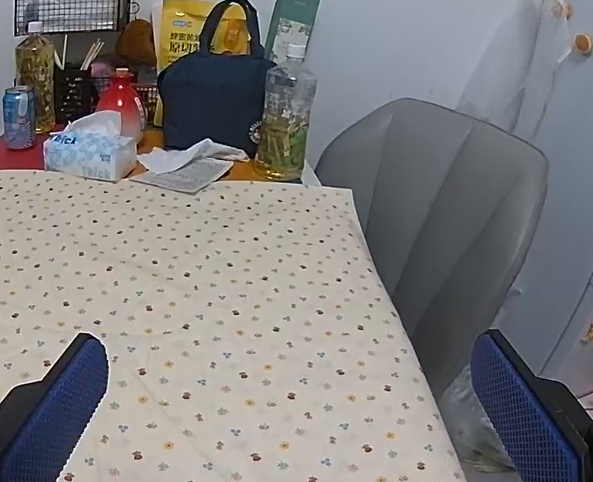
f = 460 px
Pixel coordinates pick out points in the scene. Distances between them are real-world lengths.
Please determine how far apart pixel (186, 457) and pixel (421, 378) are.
About 23.4 cm, straight-line.
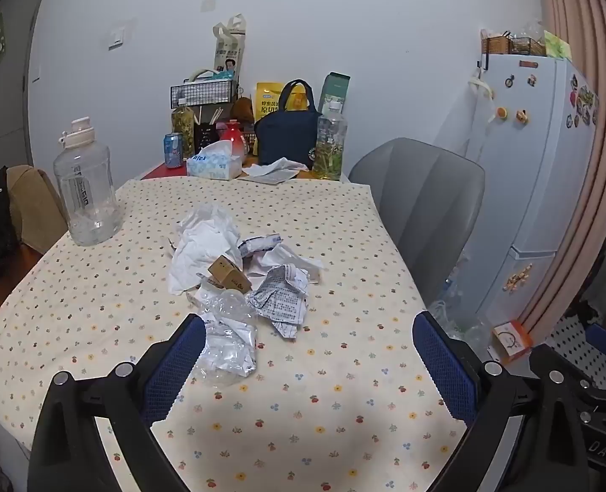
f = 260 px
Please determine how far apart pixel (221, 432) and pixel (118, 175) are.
About 134.4 cm, straight-line.
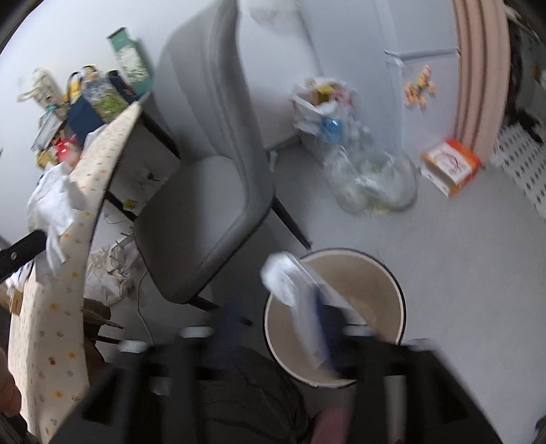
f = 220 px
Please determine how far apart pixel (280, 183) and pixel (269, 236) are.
About 31.7 cm, straight-line.
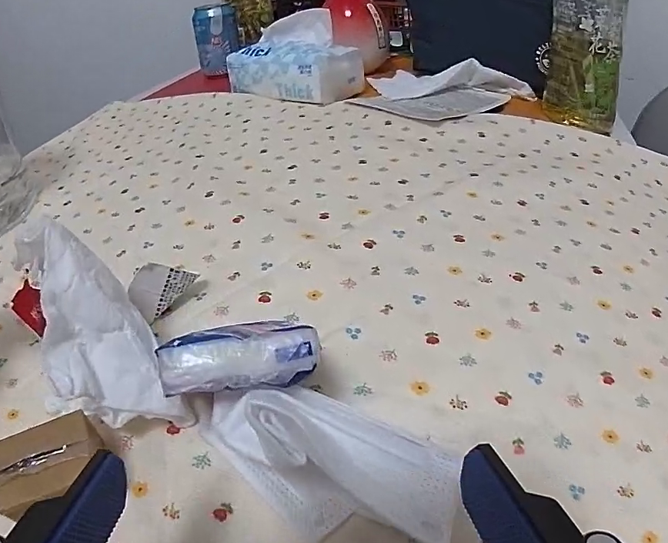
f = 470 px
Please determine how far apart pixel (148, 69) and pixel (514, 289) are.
About 114.1 cm, straight-line.
